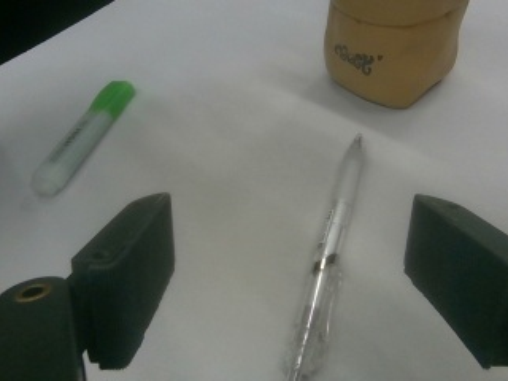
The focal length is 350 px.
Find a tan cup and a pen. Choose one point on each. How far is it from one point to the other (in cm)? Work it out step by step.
Tan cup: pixel (391, 37), depth ≈ 19.0 cm
Pen: pixel (51, 177), depth ≈ 24.9 cm
Gap across the image ≈ 23.6 cm
Depth gap = 24.9 - 19.0 = 5.9 cm
Straight-line distance = sqrt(gap across the image^2 + depth gap^2) = sqrt(23.6^2 + 5.9^2) = 24.3 cm
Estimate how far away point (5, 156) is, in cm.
29.8
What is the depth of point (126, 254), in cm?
6.8
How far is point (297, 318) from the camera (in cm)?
16.1
